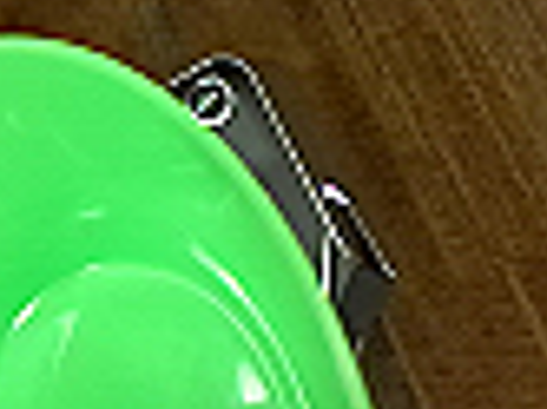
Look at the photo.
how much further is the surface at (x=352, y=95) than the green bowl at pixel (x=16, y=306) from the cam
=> The range offset of the surface at (x=352, y=95) beyond the green bowl at pixel (x=16, y=306) is 0.704 meters.
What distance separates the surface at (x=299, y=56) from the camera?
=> The surface at (x=299, y=56) is at a depth of 0.927 meters.
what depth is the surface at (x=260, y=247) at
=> The depth at the surface at (x=260, y=247) is 0.150 meters.
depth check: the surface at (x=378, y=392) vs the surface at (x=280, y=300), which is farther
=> Of the surface at (x=378, y=392) and the surface at (x=280, y=300), the more remote from the camera is the surface at (x=378, y=392).
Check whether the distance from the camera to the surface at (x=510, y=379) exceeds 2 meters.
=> nope
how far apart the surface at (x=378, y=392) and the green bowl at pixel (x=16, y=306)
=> The surface at (x=378, y=392) and the green bowl at pixel (x=16, y=306) sit about 0.766 meters from each other.
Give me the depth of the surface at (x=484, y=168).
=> The depth at the surface at (x=484, y=168) is 0.846 meters.
